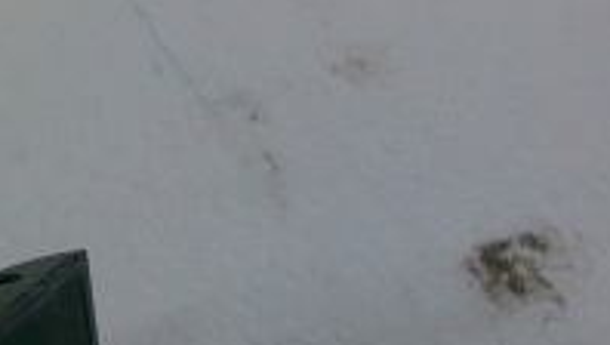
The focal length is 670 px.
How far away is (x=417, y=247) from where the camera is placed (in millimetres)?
154

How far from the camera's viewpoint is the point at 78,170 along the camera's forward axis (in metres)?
0.167

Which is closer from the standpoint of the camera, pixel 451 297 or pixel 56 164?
pixel 451 297

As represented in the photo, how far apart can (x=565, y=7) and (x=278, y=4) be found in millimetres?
89

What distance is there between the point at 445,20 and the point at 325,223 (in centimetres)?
8.4

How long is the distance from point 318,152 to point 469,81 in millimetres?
51

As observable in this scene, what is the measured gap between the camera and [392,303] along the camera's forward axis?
144 mm

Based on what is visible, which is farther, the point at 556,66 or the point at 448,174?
the point at 556,66

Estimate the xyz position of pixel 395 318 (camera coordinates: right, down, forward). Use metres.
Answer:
(0.020, 0.032, 0.142)

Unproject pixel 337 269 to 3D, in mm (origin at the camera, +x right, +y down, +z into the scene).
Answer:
(7, 22, 150)

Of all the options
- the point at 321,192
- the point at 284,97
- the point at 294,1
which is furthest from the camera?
the point at 294,1

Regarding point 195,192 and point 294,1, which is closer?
point 195,192

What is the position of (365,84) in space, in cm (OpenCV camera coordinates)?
(1.7, -2.4, 18.7)

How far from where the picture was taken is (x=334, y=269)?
0.150 metres

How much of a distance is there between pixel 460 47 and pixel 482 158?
42mm

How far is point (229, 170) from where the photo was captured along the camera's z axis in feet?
0.549

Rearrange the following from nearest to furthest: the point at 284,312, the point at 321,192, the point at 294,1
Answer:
1. the point at 284,312
2. the point at 321,192
3. the point at 294,1

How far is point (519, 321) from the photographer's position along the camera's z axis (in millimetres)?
142

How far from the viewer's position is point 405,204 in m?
0.161

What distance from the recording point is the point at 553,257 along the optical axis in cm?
15.2

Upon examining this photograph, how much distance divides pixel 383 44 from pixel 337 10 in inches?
0.77

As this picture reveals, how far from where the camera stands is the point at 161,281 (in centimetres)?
14.7

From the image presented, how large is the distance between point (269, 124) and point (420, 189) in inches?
1.68
